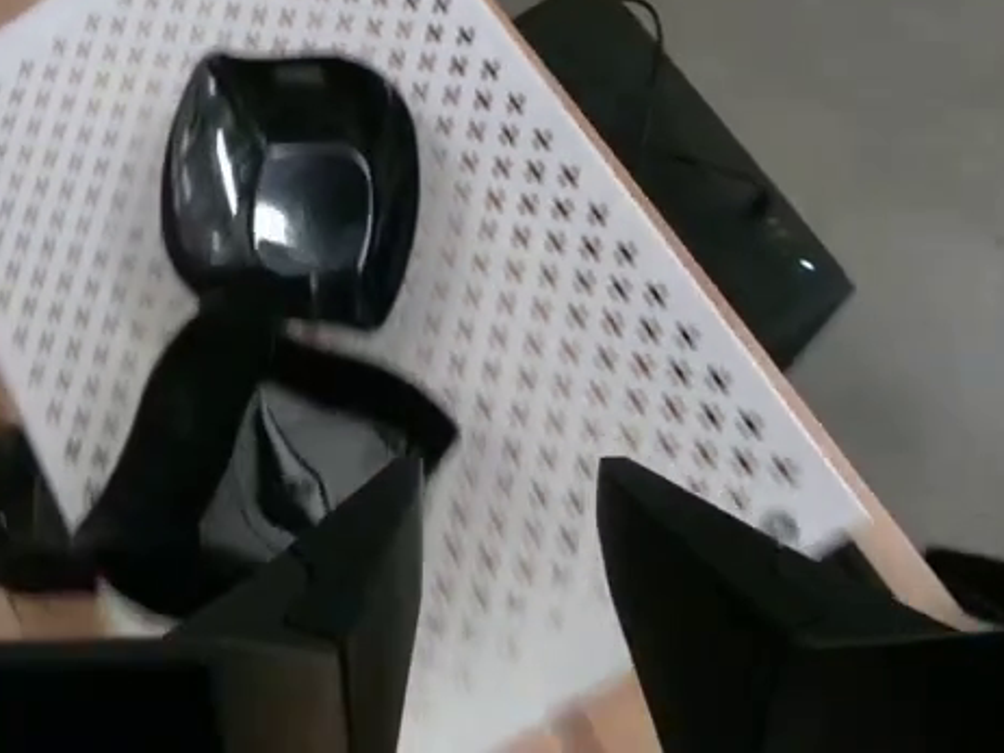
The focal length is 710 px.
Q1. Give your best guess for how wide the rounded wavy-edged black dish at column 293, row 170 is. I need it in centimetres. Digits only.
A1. 7.9

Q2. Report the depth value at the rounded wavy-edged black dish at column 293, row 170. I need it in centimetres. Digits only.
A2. 21.4

